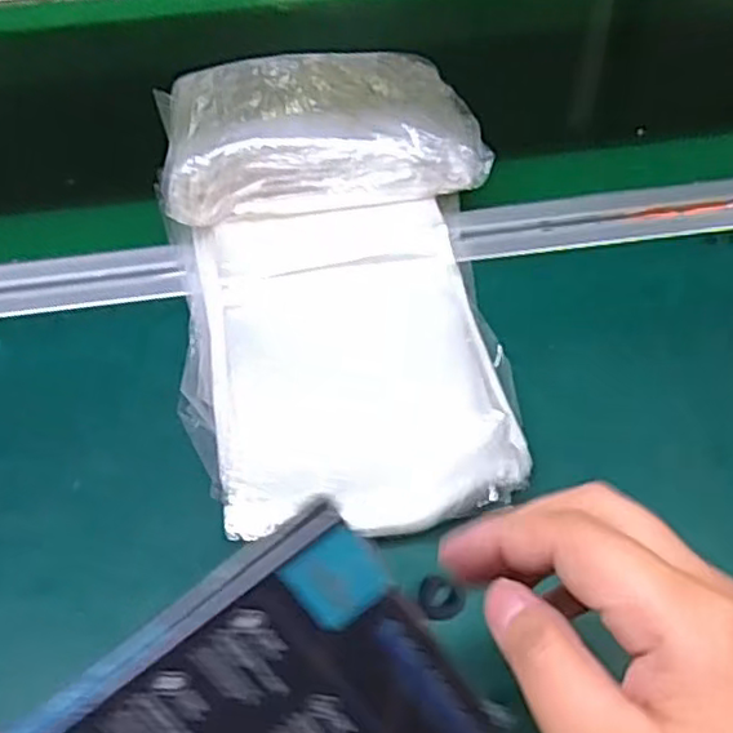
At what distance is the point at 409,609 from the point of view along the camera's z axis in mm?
226

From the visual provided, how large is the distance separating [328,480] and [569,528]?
0.477ft

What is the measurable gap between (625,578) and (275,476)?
17.6 cm

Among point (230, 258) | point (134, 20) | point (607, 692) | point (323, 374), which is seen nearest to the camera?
point (607, 692)

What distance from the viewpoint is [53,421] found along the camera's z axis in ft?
1.28

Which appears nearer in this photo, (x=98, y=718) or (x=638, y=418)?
(x=98, y=718)

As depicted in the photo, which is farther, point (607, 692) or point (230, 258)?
point (230, 258)

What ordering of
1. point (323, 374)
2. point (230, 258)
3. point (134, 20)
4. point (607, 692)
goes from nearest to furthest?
point (607, 692)
point (323, 374)
point (230, 258)
point (134, 20)

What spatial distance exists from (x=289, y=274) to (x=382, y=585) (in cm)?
23.4

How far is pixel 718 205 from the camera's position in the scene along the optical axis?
0.48 meters

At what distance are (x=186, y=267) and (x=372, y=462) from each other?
166mm

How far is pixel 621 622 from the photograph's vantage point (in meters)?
0.20

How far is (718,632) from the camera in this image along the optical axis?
19.2 cm

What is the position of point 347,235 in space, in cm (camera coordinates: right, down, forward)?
(-1.0, -7.1, 44.6)

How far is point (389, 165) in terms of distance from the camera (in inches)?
17.30

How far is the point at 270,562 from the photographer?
0.689ft

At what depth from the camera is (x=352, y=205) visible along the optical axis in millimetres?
459

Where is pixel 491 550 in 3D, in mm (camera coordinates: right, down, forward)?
(36, 53, 237)

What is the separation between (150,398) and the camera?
0.40 meters

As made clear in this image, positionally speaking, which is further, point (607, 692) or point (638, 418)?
point (638, 418)

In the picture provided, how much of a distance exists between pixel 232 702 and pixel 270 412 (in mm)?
170

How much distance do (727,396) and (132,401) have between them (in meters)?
0.29

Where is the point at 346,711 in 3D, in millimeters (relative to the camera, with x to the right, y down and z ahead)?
(-6, 96, 227)
